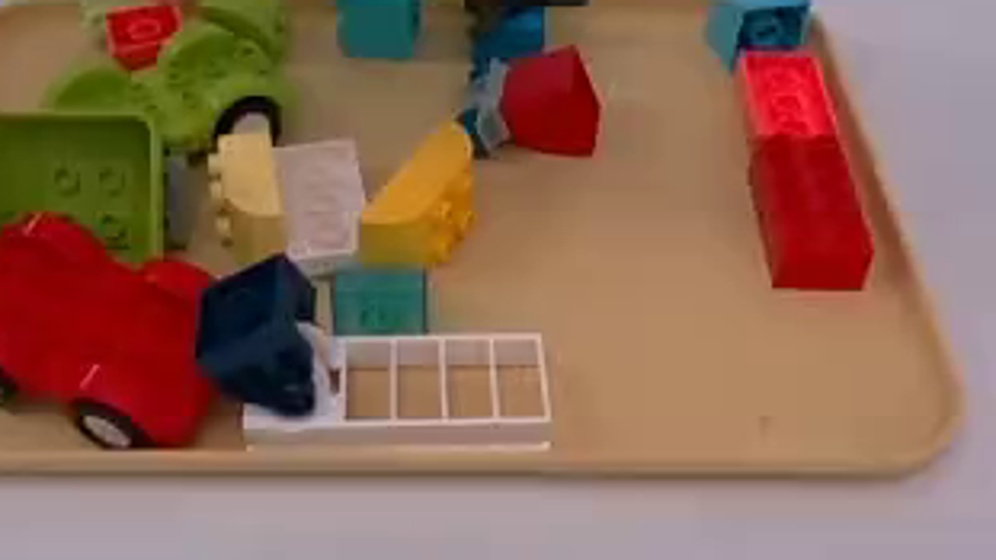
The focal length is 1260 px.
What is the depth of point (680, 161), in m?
0.499
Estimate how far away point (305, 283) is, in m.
0.385
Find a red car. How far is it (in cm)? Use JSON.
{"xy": [43, 321], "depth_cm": 39.7}
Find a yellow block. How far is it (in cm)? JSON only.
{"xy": [421, 216], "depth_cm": 43.5}
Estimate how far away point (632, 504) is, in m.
0.388
